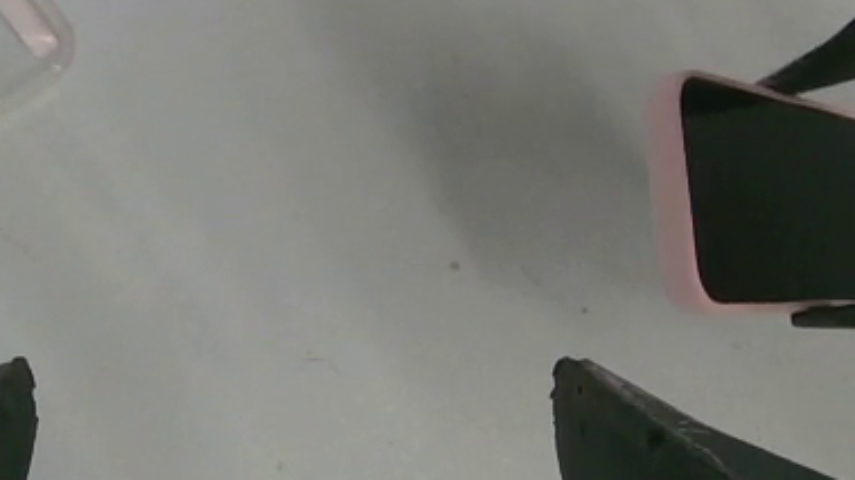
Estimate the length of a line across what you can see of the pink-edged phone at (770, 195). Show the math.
Physical size ≈ 7.3 cm
Edges: (760, 88), (782, 308)
Size in pixels = √((782 − 760)² + (308 − 88)²) = 221 px
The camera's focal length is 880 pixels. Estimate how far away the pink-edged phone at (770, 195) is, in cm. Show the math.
Depth = focal length × physical size ÷ size in pixels = 880 × 7.3 ÷ 221 = 29.1 cm
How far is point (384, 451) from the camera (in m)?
0.328
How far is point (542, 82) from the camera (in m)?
0.375
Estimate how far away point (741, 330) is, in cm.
39.3
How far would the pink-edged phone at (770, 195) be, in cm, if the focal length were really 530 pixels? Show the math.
Depth = focal length × physical size ÷ size in pixels = 530 × 7.3 ÷ 221 = 17.5 cm
